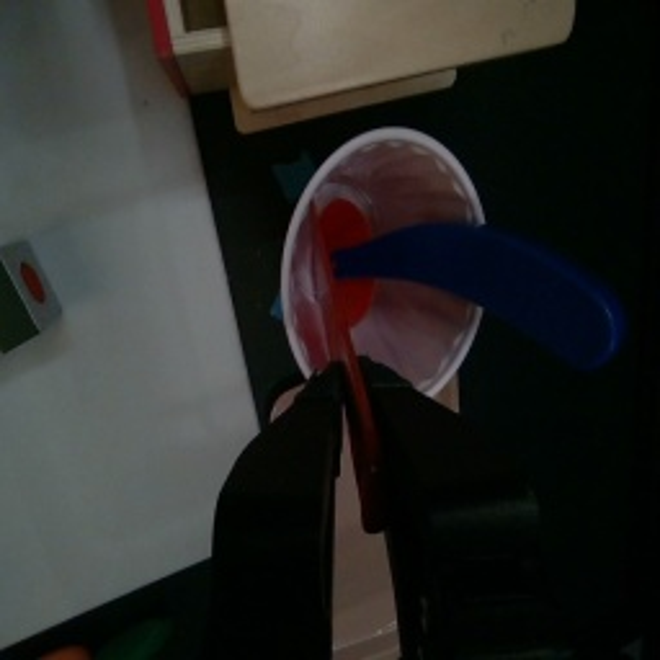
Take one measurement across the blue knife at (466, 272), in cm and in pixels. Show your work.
Actual size ≈ 12.2 cm
Edges: (376, 237), (623, 333)
Size in pixels = √((623 - 376)² + (333 - 237)²) = 265 px
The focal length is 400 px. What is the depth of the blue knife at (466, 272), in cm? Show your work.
Distance = focal length × actual size / size in pixels = 400 × 12.2 / 265 = 18.4 cm
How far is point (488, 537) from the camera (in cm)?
7.1
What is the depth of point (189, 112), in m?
0.25
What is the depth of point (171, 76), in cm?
20.5
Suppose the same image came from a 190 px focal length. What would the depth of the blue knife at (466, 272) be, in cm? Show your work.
Distance = focal length × actual size / size in pixels = 190 × 12.2 / 265 = 8.7 cm
